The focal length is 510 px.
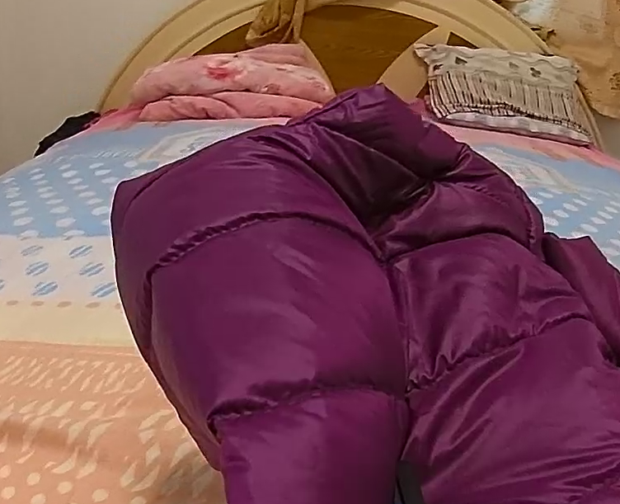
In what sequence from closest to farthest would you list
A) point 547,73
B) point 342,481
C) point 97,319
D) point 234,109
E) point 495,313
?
point 342,481 → point 495,313 → point 97,319 → point 234,109 → point 547,73

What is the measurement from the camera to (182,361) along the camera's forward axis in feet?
0.396

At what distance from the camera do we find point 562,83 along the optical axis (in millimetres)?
1583

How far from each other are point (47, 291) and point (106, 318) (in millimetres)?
102

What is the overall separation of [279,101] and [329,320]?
4.438ft

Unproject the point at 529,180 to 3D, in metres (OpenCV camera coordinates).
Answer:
(0.443, -0.160, 0.966)

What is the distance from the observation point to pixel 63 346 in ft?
1.289

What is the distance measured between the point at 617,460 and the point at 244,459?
90 millimetres

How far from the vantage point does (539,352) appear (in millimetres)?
133

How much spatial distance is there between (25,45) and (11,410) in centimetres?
211.5

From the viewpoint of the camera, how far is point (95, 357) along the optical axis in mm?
382

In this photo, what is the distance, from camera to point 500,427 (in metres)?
0.113

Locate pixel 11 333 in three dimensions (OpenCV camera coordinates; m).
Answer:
(-0.276, 0.064, 0.407)

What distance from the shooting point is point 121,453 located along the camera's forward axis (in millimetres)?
286

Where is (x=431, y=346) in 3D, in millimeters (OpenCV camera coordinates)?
(34, 26, 136)

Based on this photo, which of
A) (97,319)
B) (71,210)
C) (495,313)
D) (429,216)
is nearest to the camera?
(495,313)

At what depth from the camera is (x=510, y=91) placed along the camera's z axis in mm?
1539

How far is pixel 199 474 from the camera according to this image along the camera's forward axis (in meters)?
0.276

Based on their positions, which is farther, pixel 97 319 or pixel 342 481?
pixel 97 319

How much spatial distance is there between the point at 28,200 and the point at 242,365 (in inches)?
31.19

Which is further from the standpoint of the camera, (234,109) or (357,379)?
(234,109)

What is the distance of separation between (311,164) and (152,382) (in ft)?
0.798

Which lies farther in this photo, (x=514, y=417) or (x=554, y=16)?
(x=554, y=16)
